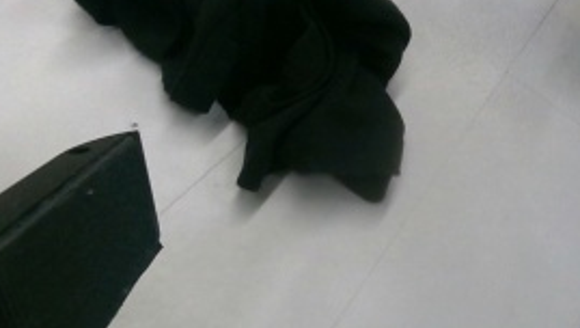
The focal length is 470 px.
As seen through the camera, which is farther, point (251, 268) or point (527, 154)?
point (527, 154)

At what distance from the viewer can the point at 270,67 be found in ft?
0.816

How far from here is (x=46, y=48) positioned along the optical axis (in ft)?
0.847

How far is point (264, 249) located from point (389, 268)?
0.200ft

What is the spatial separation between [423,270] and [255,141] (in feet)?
0.338

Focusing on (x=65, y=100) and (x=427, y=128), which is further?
(x=427, y=128)

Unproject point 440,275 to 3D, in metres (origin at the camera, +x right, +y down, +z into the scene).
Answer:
(0.076, 0.056, 0.224)

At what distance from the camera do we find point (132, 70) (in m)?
0.261

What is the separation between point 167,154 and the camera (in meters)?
0.235

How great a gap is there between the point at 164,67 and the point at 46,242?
0.669 feet

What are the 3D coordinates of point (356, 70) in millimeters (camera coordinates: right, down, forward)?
(35, -48, 241)

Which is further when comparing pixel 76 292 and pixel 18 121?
pixel 18 121

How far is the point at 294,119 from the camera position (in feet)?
0.721

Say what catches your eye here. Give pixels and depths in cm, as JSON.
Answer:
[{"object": "cloth", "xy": [253, 55], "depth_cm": 24.0}]

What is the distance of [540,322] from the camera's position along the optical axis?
0.219 metres

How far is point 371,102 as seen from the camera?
0.233m

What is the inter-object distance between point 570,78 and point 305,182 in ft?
0.792

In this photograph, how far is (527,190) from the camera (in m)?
0.267
